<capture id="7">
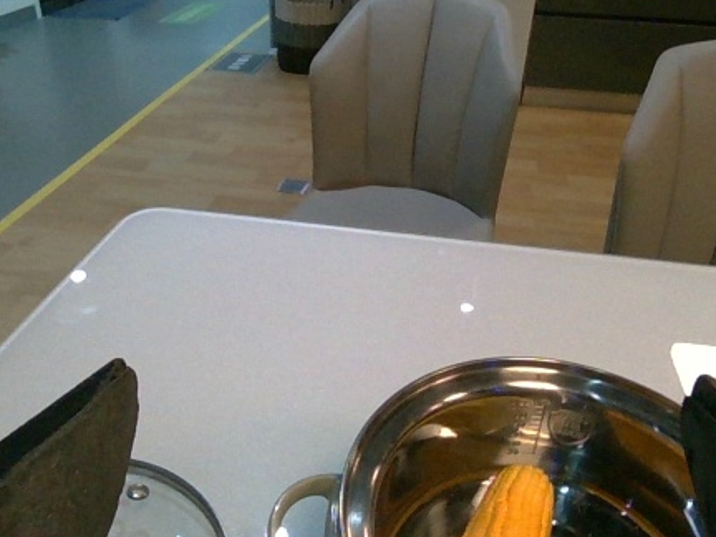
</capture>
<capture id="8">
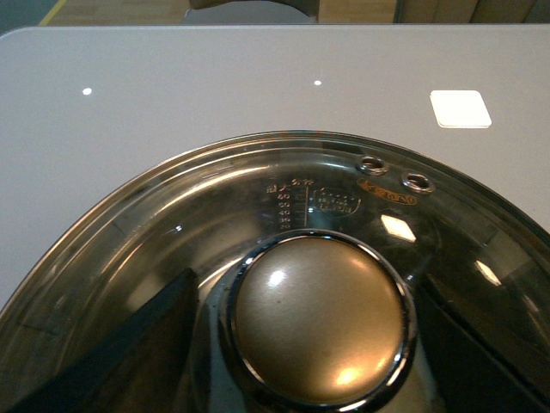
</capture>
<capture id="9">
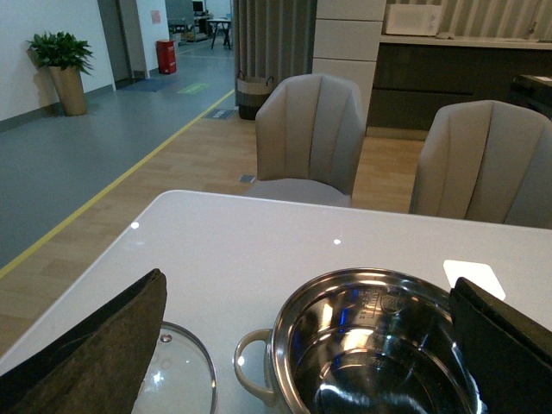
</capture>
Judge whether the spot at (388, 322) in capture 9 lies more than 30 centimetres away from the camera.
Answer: yep
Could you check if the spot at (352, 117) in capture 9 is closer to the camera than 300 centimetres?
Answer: yep
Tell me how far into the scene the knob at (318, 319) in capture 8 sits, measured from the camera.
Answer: Its depth is about 7.9 centimetres.
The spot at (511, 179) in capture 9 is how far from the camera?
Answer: I'd estimate 111.7 centimetres.
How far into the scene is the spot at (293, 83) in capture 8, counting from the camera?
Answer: Close to 44.8 centimetres.
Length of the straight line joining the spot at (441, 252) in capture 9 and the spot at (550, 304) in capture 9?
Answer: 19.2 centimetres
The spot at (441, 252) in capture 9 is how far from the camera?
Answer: It's about 70.2 centimetres away.
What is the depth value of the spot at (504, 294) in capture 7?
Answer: Estimated at 75.1 centimetres.
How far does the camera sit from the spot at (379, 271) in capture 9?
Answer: It's about 41.7 centimetres away.
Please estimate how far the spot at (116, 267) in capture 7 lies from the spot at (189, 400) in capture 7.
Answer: About 25.3 centimetres apart.
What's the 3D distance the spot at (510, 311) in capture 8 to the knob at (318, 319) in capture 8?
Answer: I get 11.1 centimetres.
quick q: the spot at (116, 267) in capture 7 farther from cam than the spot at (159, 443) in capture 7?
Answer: yep
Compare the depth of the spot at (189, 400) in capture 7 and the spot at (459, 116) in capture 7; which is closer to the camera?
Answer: It looks like the spot at (189, 400) in capture 7 is nearer.
